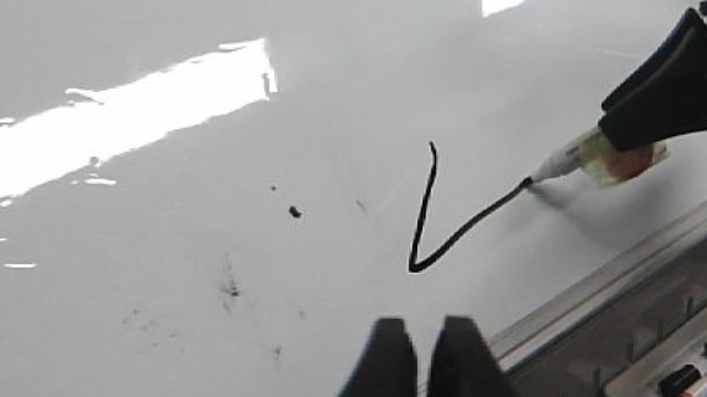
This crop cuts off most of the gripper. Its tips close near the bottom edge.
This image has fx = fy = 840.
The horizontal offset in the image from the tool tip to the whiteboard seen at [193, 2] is 11.8 centimeters to the left.
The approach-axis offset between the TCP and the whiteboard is 35.2 centimeters.
